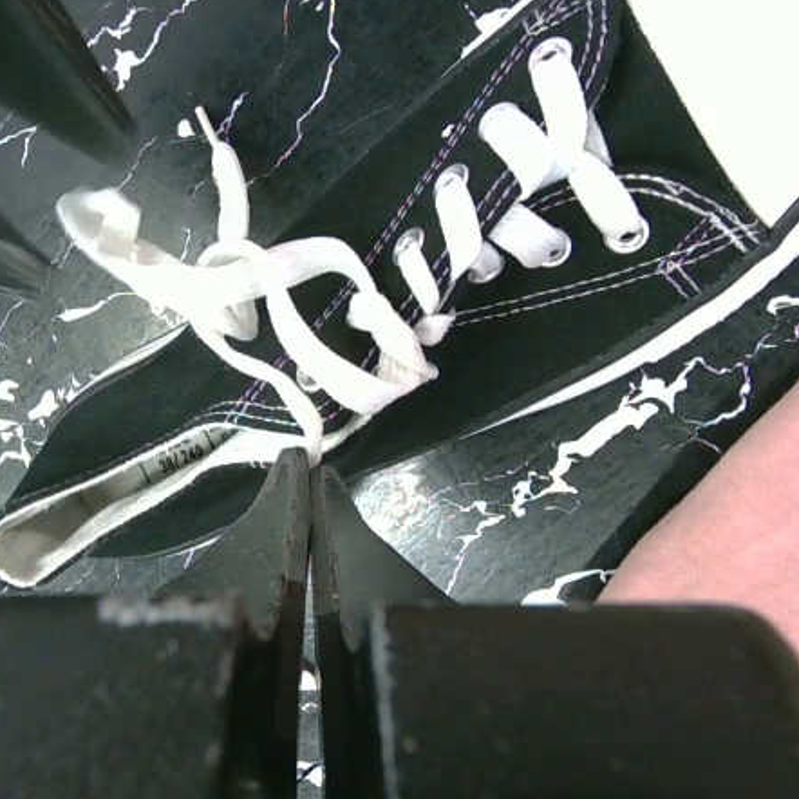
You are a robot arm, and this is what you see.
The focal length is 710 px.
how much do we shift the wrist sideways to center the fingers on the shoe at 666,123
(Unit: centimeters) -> right: 7.6 cm
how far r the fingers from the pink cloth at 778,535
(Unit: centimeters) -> about 11.5 cm
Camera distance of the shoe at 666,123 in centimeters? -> about 14.9 cm
